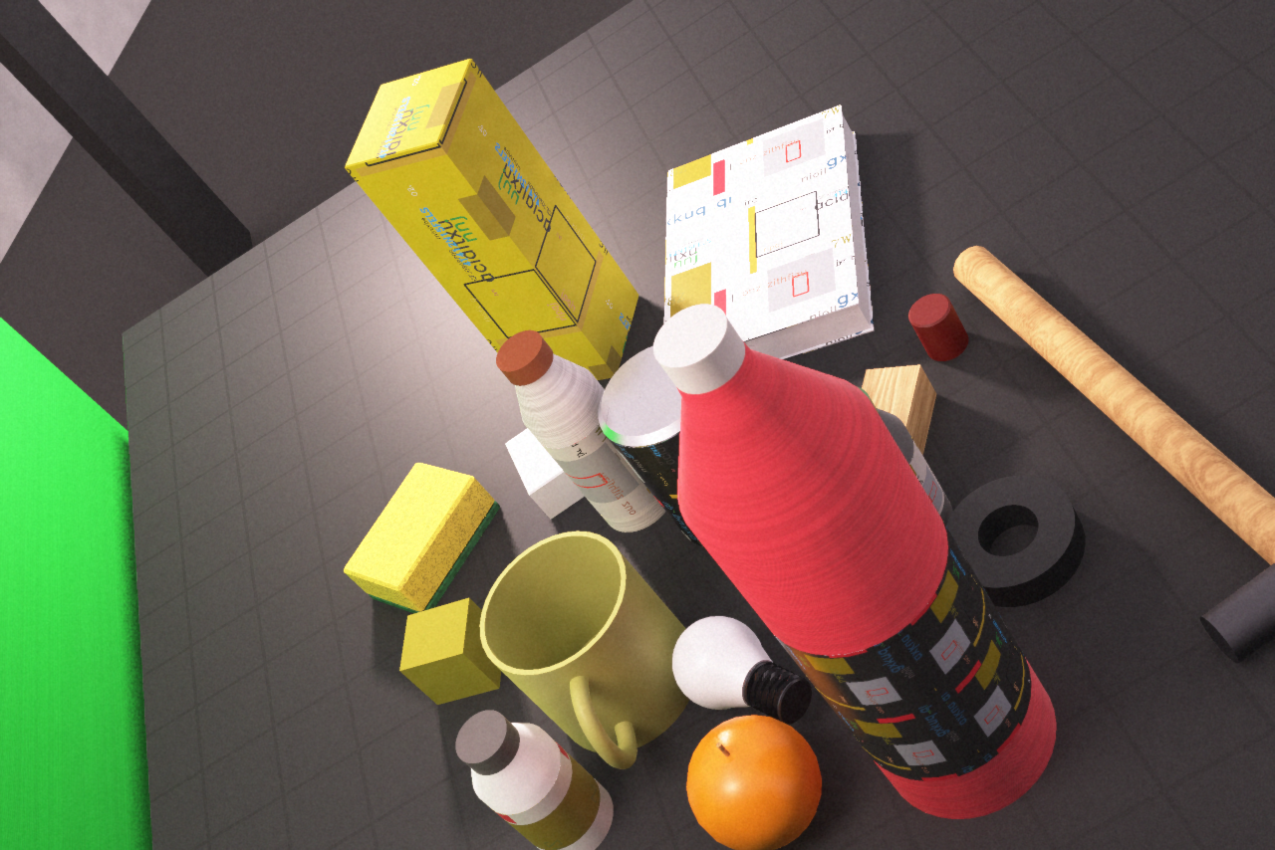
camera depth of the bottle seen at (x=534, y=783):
82 cm.
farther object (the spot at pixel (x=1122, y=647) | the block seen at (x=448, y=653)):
The block seen at (x=448, y=653).
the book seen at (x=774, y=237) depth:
106 cm.
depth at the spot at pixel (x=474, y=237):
101 cm.
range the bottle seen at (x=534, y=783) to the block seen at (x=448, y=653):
15 cm.
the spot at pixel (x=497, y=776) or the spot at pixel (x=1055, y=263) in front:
The spot at pixel (x=497, y=776).
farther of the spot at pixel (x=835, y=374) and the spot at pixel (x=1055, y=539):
The spot at pixel (x=835, y=374).
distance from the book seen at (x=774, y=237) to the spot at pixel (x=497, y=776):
42 cm.
